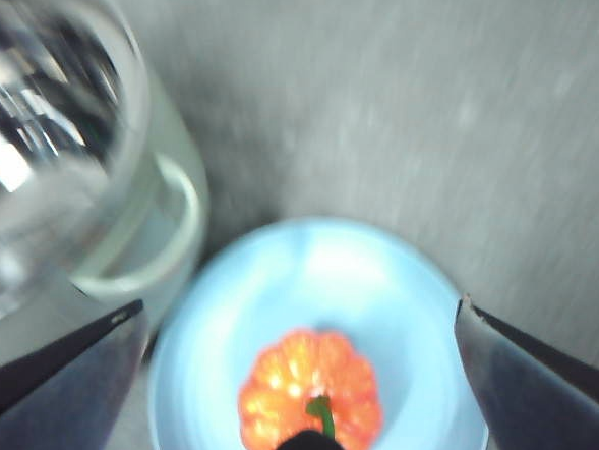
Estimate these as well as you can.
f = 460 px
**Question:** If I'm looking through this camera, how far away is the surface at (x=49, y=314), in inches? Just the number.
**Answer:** 8.1

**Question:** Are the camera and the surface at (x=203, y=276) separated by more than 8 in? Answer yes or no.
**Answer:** yes

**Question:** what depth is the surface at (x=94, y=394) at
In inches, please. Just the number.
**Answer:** 3.9

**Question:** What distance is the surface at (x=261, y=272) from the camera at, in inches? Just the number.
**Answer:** 12.6

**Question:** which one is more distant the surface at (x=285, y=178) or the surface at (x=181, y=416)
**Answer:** surface at (x=285, y=178)

